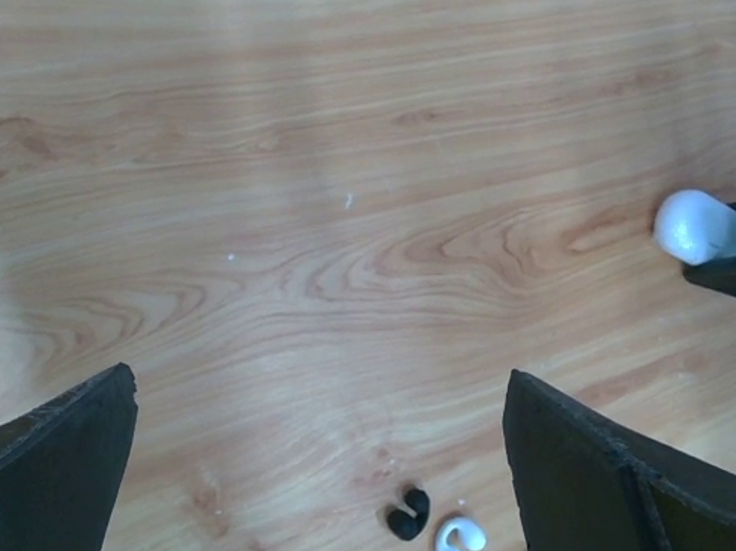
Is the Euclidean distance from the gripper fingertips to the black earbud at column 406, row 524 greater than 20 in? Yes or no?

No

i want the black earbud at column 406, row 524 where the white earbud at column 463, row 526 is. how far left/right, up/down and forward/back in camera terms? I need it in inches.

1.3 in to the right / 0.3 in down / 0.6 in forward

